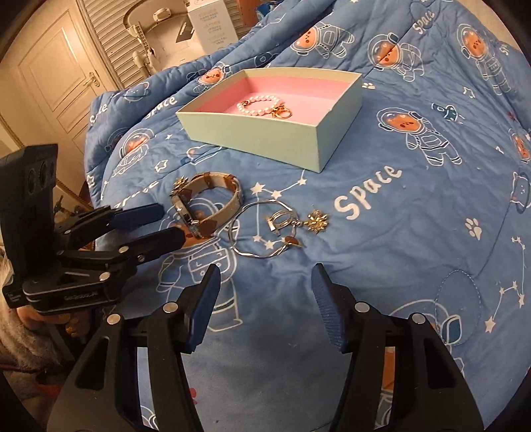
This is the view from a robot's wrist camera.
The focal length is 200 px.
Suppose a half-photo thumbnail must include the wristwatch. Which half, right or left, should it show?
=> Left.
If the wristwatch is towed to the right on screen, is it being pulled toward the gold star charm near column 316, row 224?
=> Yes.
